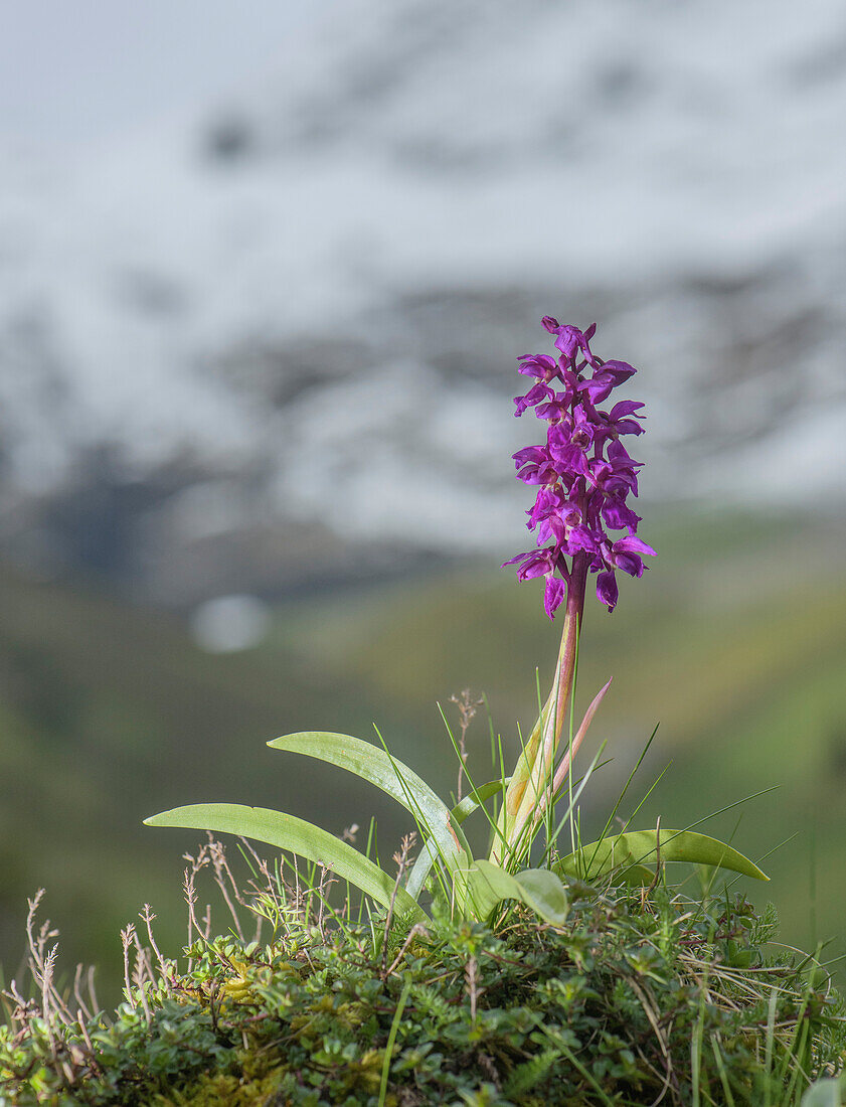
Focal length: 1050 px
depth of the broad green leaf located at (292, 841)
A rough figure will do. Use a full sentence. From the viewpoint of this photo, the broad green leaf located at (292, 841) is 27 cm away.
